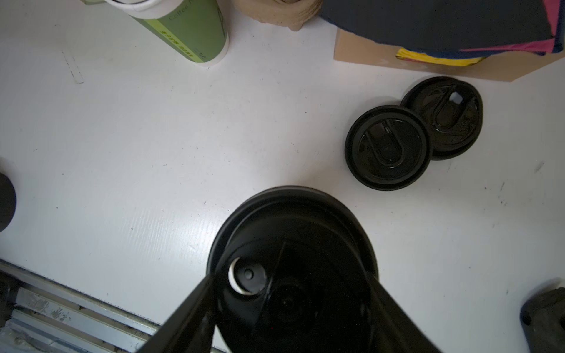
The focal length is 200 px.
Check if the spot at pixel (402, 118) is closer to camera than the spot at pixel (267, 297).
No.
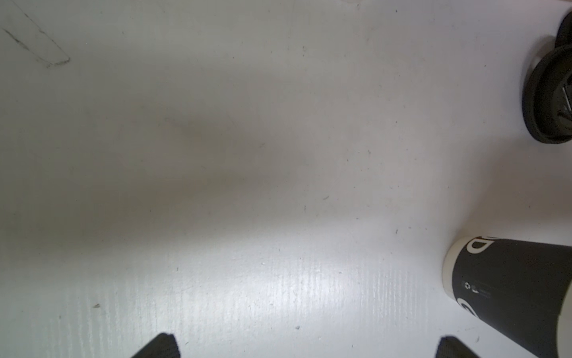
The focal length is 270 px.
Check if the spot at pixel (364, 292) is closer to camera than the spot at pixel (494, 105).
Yes.
